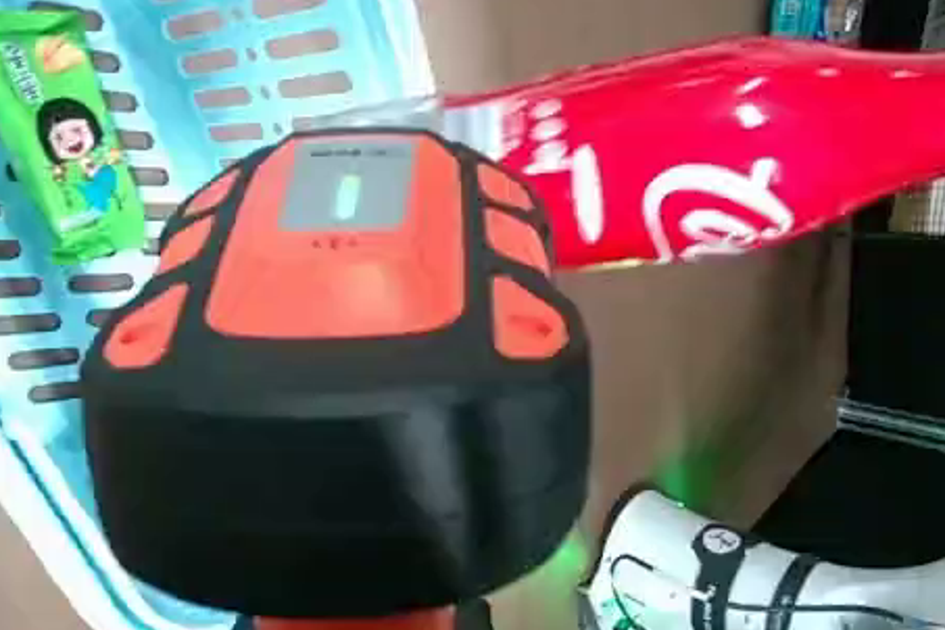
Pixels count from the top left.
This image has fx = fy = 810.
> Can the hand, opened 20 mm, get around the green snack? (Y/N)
N.
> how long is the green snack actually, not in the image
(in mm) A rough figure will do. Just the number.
119
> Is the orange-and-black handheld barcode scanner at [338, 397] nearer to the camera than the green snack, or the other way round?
orange-and-black handheld barcode scanner
